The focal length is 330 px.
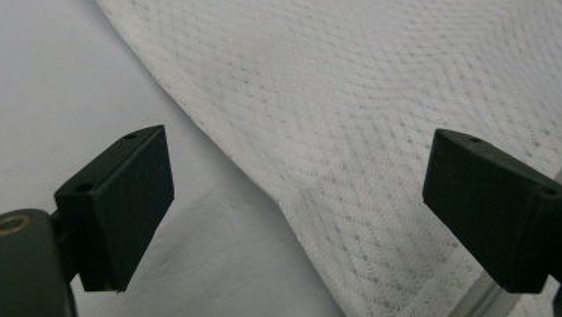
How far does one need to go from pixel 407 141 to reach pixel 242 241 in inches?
3.21

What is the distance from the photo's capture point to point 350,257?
0.119m

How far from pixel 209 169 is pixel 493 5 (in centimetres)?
18.3

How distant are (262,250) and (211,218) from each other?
23mm

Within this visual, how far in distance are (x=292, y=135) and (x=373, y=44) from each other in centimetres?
7.1

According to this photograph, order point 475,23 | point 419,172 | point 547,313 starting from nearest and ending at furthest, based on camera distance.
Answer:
point 547,313, point 419,172, point 475,23

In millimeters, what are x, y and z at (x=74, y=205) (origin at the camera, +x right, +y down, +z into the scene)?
(-42, 9, 65)

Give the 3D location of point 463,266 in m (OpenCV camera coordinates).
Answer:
(0.062, 0.037, 0.112)

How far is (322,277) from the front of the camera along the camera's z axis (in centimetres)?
11.6

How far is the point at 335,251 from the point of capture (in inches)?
4.73

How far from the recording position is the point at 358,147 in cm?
13.8

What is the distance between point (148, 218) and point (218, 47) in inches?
3.94

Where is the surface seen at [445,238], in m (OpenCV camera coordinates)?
(0.058, 0.028, 0.116)

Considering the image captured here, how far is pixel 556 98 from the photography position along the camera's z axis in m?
0.160

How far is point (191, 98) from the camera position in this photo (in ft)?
0.473

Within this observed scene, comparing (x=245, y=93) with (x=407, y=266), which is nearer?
(x=407, y=266)

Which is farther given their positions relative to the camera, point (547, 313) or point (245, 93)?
point (245, 93)

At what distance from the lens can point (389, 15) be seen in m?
0.177

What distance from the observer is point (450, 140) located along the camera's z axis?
0.092 m

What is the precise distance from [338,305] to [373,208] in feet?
0.125

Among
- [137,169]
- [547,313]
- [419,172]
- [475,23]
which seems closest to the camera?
[137,169]

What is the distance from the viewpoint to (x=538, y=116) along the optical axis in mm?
154

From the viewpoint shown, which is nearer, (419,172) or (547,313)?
(547,313)
